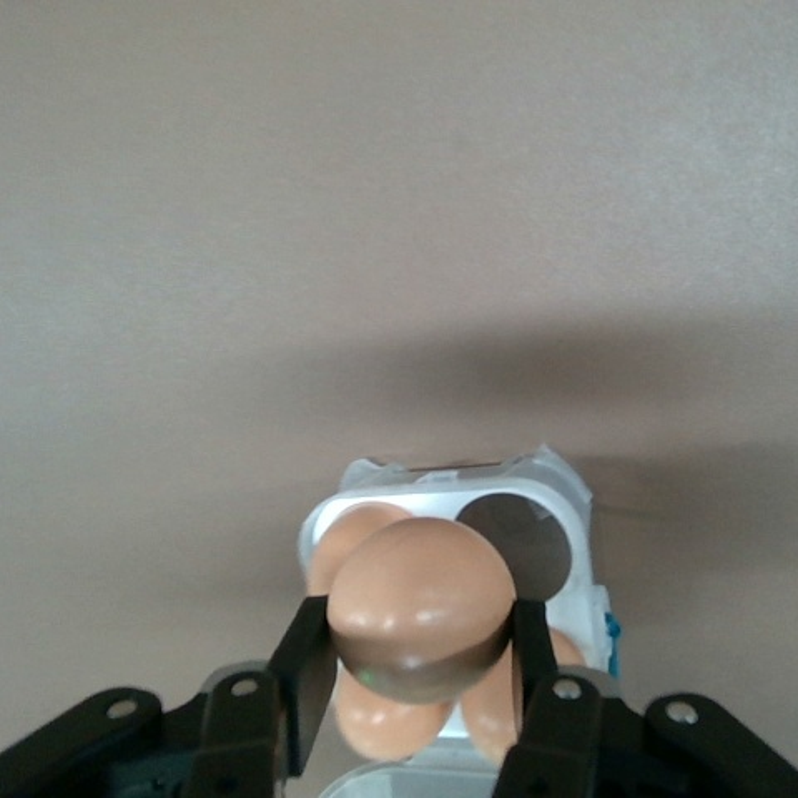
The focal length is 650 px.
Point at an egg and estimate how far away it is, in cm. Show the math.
Pixel: (423, 594)
Edges: (355, 676), (488, 543)
Size in pixels = sqrt((488 - 355)^2 + (676 - 543)^2) = 188 px
True size: about 4.2 cm
Distance = focal length * true size / size in pixels = 650 * 4.2 / 188 = 14.5 cm
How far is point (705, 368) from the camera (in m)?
0.216
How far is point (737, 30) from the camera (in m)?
0.194
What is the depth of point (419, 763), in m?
0.219
